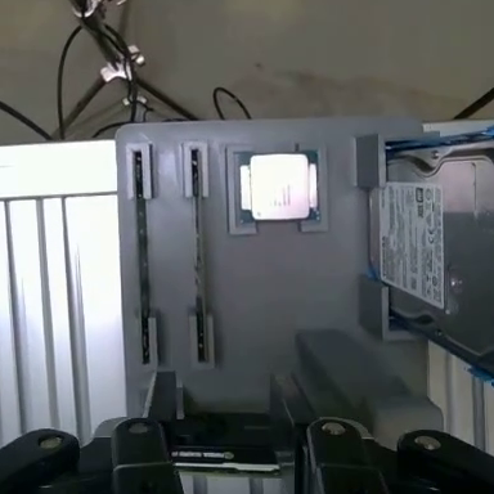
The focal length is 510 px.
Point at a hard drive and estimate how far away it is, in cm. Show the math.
Pixel: (472, 273)
Edge pixels: (471, 142), (473, 366)
Span in pixels = sqrt((473 - 471)^2 + (366 - 142)^2) = 224 px
True span: about 10.0 cm
Distance = focal length * true span / span in pixels = 510 * 10.0 / 224 = 22.8 cm
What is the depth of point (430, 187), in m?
0.26
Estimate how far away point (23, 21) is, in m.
1.19
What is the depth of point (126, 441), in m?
0.09
